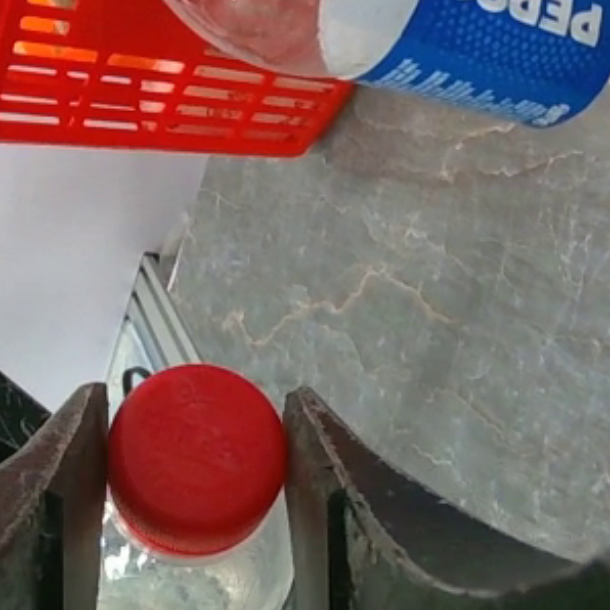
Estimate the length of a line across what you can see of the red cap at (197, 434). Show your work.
True size: about 3.1 cm
Edges: (197, 365), (197, 553)
Size in pixels = 553 - 365 = 188 px
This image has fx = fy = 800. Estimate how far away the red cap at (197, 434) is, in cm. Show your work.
Distance = focal length * true size / size in pixels = 800 * 3.1 / 188 = 13.2 cm
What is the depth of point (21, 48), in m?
0.41
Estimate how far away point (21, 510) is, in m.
0.09
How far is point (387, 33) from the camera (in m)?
0.22
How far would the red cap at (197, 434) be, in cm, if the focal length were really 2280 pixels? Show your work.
Distance = focal length * true size / size in pixels = 2280 * 3.1 / 188 = 37.6 cm
